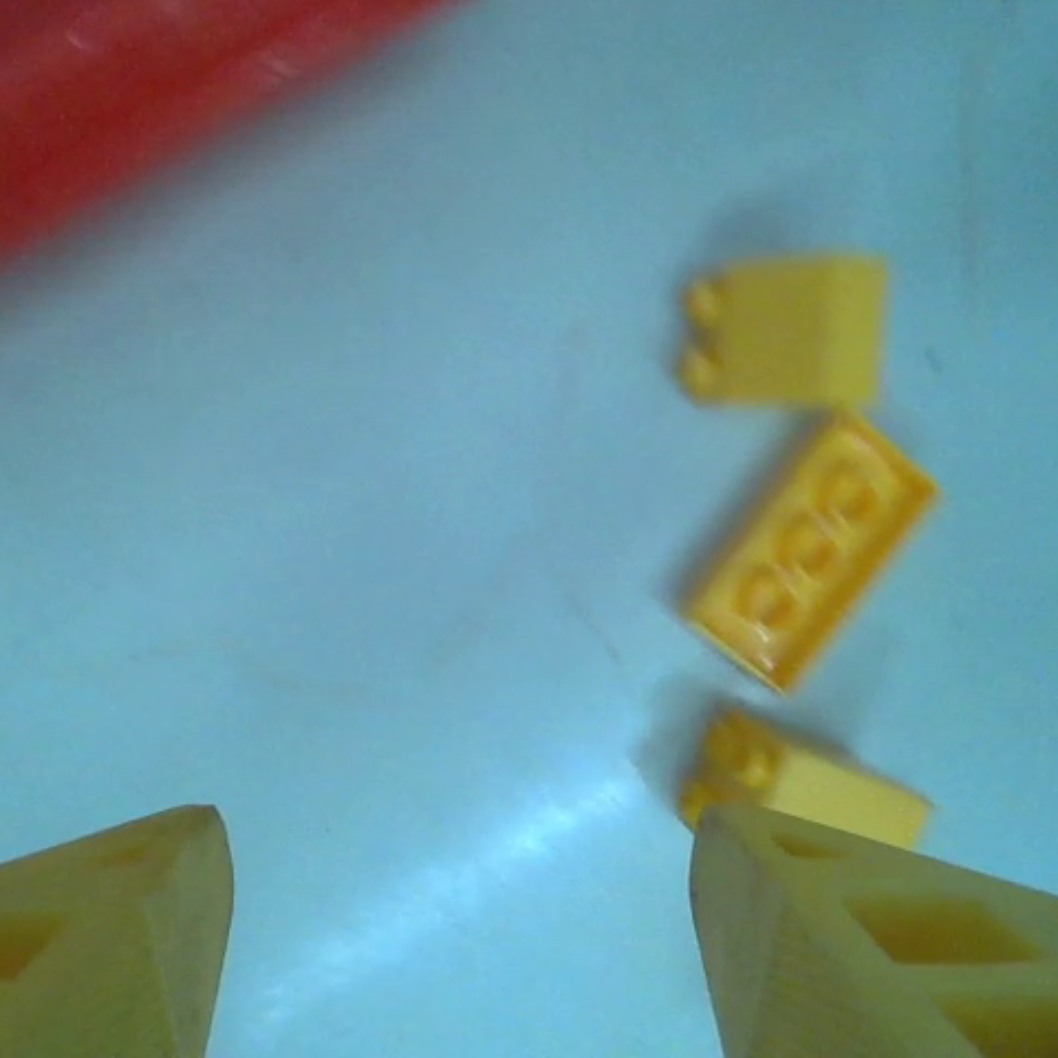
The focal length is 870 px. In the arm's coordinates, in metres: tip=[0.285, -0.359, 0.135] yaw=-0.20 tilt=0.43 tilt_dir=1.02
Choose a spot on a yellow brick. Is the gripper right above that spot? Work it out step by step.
Yellow brick: pixel (785, 329)
Going straight down, the gripper lands at: (385, 655)
Offset right in the picture ≈ 0.085 m
Offset up in the picture ≈ 0.073 m
Picture right, in the arm's axes = (cos(yaw), sin(yaw)) = (cos(-0.20), sin(-0.20)) = (0.980, -0.199)
Picture up, in the arm's axes = (-sin(yaw), cos(yaw)) = (0.199, 0.980)
Move = offset right * picture right + offset up * picture up = 0.085 * (0.980, -0.199) + 0.073 * (0.199, 0.980) = (0.098, 0.055) m
Goal = tip + move = (0.285, -0.359) + (0.098, 0.055) = (0.383, -0.304) m
Distance to move = sqrt(0.098^2 + 0.055^2) = 0.112 m
Lined up (within 0.02 m)? 0.112 >= 0.02, so no
